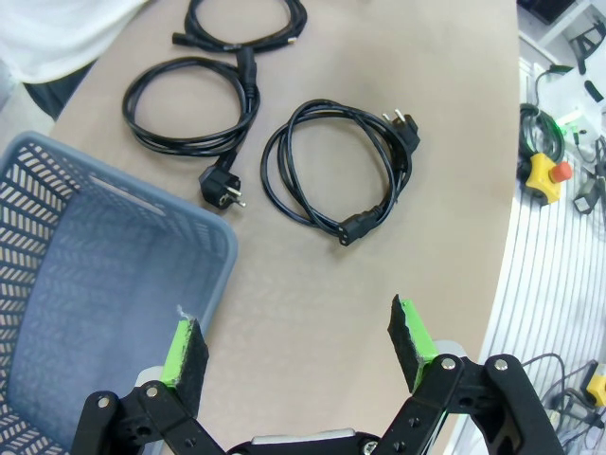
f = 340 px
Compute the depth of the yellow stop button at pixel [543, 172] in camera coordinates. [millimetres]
559 millimetres.
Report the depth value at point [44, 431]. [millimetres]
264 millimetres.
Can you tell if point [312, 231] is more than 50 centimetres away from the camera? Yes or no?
No.
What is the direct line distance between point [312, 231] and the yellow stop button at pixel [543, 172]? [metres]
0.519 metres.
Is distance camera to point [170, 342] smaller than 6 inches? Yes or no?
No.
